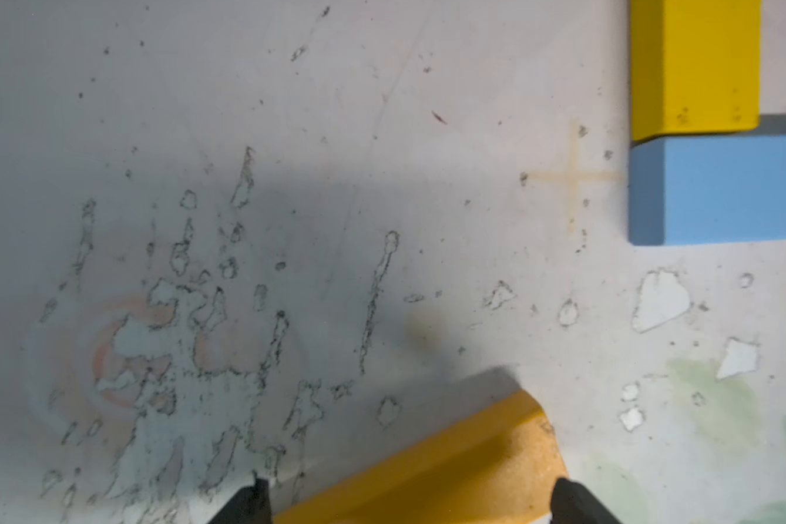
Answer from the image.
Operator: Approach-axis distance from fingertips to the orange-yellow block located at (x=426, y=499), please.
Robot: I'd say 1.0 cm.
Operator: What left-right and up-down translation of the end effector aligns it with the orange-yellow block located at (x=426, y=499), leaving depth alone?
Robot: Translate 0.4 cm right and 1.9 cm down.
